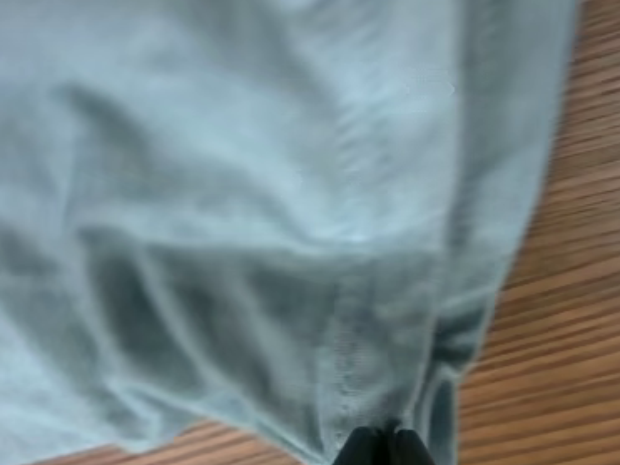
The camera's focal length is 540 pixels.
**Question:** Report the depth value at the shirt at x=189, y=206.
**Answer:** about 12.2cm

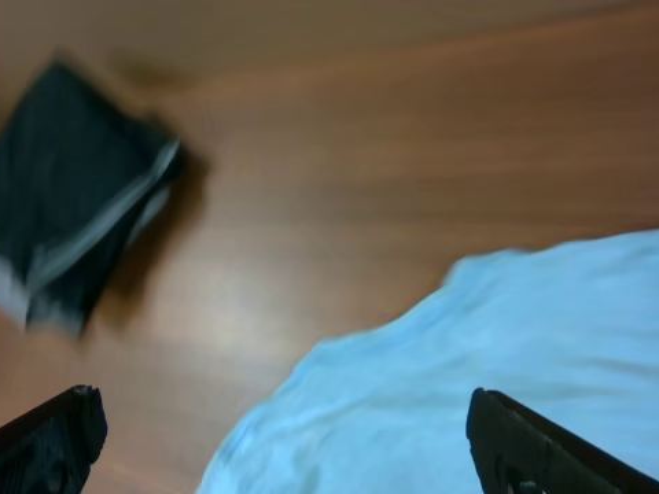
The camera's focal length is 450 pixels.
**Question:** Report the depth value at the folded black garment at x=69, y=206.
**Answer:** about 48.8cm

